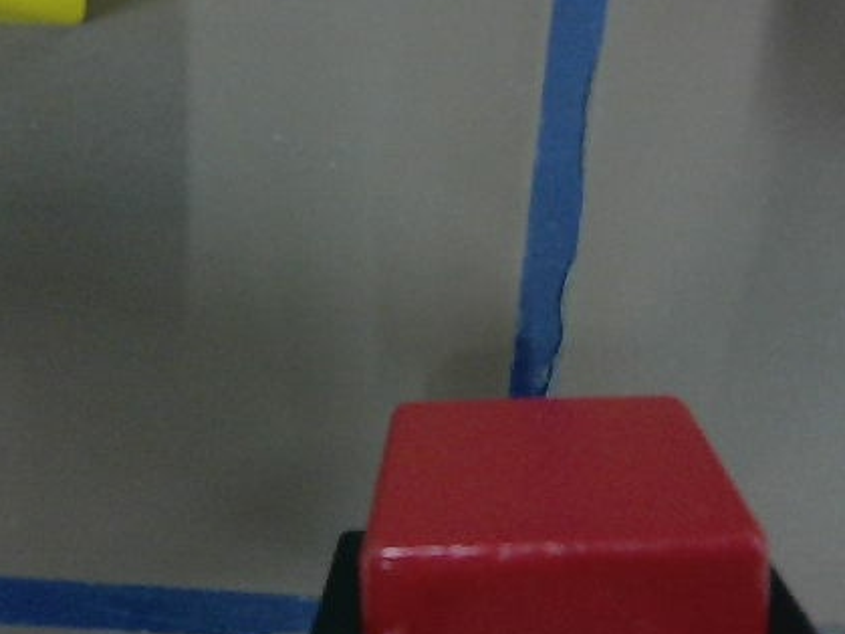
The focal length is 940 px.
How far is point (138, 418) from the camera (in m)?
0.177
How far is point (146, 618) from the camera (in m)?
0.183
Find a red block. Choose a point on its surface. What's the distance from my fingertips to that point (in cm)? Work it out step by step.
Where the fingertips would meet: pixel (541, 579), depth ≈ 16.0 cm
Red block: pixel (565, 558), depth ≈ 11.5 cm
Ahead = object depth - fingertip depth = 11.5 - 16.0 = -4.5 cm
Right of the fingertips ≈ -0.1 cm
Down from the fingertips ≈ -1.9 cm
Distance = √(ahead² + right² + down²) = √((-4.5)² + (-0.1)² + (-1.9)²) = 4.9 cm
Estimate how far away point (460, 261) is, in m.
0.176
